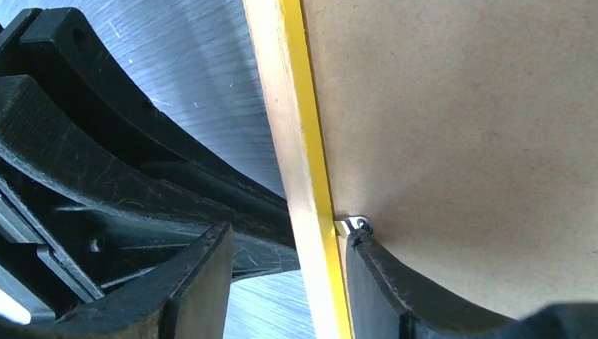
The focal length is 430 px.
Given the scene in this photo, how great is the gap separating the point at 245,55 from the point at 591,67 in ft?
0.37

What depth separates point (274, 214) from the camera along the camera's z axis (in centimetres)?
17.4

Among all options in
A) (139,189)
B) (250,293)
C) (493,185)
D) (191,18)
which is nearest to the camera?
(493,185)

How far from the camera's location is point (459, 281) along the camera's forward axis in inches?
5.04

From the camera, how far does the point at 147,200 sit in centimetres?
13.8

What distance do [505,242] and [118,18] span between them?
0.670ft

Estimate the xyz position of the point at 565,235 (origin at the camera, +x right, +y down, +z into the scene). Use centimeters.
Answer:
(6.2, 1.5, 9.9)

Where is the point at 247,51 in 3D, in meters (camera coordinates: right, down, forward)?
(-0.019, -0.043, 0.160)

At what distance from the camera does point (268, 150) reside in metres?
0.18

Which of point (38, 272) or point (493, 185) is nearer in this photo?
point (493, 185)

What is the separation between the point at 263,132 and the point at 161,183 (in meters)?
0.05

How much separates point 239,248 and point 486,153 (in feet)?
0.31

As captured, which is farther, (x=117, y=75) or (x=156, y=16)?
(x=156, y=16)

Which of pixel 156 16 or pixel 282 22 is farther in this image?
pixel 156 16

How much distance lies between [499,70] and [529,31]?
1.0cm

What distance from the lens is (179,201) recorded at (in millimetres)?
146

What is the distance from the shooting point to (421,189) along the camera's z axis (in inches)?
4.84

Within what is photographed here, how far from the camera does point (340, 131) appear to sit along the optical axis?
0.13 metres

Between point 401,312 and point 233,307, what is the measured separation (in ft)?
0.85

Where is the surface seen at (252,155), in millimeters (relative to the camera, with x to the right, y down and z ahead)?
(-21, -6, 193)

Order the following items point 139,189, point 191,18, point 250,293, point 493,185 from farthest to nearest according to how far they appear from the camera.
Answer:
1. point 250,293
2. point 191,18
3. point 139,189
4. point 493,185

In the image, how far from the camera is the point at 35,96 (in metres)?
0.12

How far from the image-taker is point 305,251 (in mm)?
163
